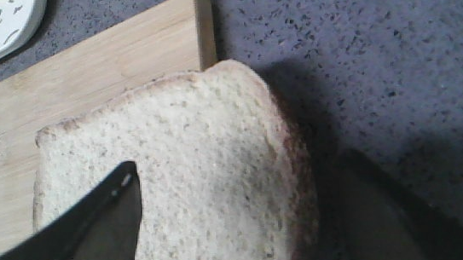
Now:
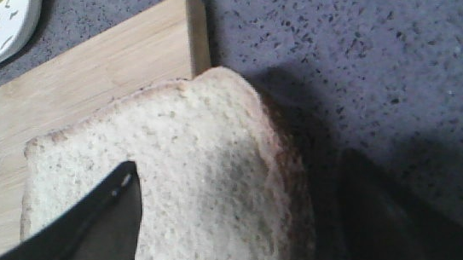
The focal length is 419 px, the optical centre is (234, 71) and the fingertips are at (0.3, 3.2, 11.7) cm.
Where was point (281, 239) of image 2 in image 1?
[289, 216]
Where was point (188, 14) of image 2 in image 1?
[197, 11]
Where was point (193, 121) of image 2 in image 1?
[205, 110]
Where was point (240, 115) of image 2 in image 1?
[250, 104]
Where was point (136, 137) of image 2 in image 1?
[148, 125]
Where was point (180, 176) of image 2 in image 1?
[192, 160]
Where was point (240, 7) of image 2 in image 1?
[246, 5]
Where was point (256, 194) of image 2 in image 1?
[265, 176]
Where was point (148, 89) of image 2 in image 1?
[160, 80]
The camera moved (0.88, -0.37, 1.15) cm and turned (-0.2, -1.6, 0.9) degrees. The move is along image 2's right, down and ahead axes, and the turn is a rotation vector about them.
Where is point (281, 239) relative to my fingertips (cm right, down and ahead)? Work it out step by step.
Same point in image 1: (289, 216)
Lens distortion: small
Corrected for the turn = (289, 216) rotated by (0.2, 1.6, -0.9) degrees = (303, 214)
Disparity in y = 214 - 239 = -25 px
Pixels from centre = 214 - 71 = 143 px
Depth = (focal length * move down - pixels from centre * move ahead) / disparity = (419 * (-0.37) - 143 * 1.15) / (-25) = (-155.03 - 164.45) / (-25) = -319.48 / (-25) = 12.8 cm
Right of the camera = (x - centre x) * depth / focal length = (281 - 234) * 12.8 / 419 = 1.4 cm
Down from the camera = (y - centre y) * depth / focal length = (239 - 71) * 12.8 / 419 = 5.1 cm
Offset = (right, down, depth) - fingertips = (1.4, 5.1, 12.8) - (0.3, 3.2, 11.7) = (1.1, 1.9, 1.1) cm
Is that point where the fingertips would close? no
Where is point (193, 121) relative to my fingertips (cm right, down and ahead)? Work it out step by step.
Same point in image 1: (205, 110)
Lens distortion: small
Corrected for the turn = (205, 110) rotated by (0.2, 1.6, -0.9) degrees = (217, 109)
Disparity in x = 217 - 193 = 24 px
Pixels from centre = 217 - 234 = -17 px
Depth = (focal length * move right - pixels from centre * move ahead) / disparity = (419 * 0.88 - (-17) * 1.15) / 24 = (368.72 - (-19.55)) / 24 = 388.27 / 24 = 16.2 cm
Right of the camera = (x - centre x) * depth / focal length = (193 - 234) * 16.2 / 419 = -1.6 cm
Down from the camera = (y - centre y) * depth / focal length = (121 - 71) * 16.2 / 419 = 1.9 cm
Offset = (right, down, depth) - fingertips = (-1.6, 1.9, 16.2) - (0.3, 3.2, 11.7) = (-1.9, -1.3, 4.5) cm
Is that point where the fingertips would close? no
